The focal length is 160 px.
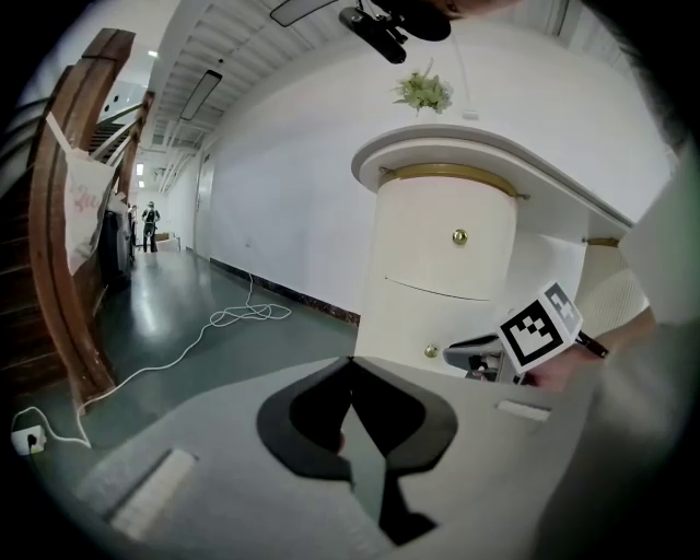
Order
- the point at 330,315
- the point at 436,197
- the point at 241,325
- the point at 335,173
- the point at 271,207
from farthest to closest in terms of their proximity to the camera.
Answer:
the point at 271,207
the point at 330,315
the point at 335,173
the point at 241,325
the point at 436,197

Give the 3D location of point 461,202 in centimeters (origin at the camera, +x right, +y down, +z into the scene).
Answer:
(19.8, -13.6, 24.8)

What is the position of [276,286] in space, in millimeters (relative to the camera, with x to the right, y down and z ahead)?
(-649, 67, 1371)

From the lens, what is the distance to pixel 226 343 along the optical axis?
2.236ft

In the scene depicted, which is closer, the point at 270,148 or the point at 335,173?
the point at 335,173

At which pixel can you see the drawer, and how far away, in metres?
[416, 323], 0.321 metres

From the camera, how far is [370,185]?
457 mm

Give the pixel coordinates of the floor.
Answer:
(187, 362)

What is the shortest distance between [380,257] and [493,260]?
0.245 meters

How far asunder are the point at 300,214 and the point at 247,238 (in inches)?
30.37

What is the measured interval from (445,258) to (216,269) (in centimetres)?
247.2

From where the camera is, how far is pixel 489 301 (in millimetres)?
283

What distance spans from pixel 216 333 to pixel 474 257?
1124 millimetres

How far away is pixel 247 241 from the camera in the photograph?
149.5 centimetres

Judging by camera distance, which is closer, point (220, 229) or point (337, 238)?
point (337, 238)

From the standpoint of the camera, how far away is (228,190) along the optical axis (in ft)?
5.275

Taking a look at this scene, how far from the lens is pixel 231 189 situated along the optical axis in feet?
5.140

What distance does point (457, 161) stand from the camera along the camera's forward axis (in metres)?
0.225

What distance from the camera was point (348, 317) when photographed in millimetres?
1070

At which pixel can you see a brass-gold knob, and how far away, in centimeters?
(432, 351), 30.6 centimeters

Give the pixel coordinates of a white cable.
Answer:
(235,318)
